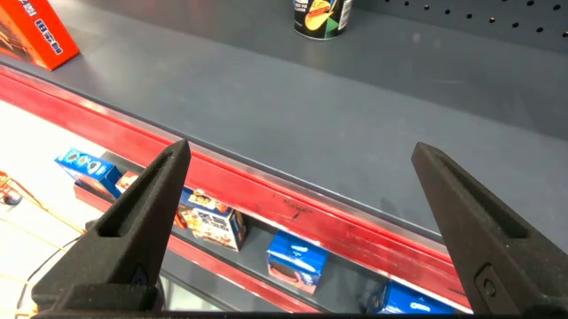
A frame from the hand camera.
Question: the grey shelf located at (356,105) or the small boxes located at (297,257) nearer to camera
Answer: That's the grey shelf.

Question: How far away from the viewer does pixel (381,106) sit? Give it in mm.
Answer: That's 319 mm.

Question: Find the depth of pixel (522,49). Give it in mm.
Answer: 380 mm.

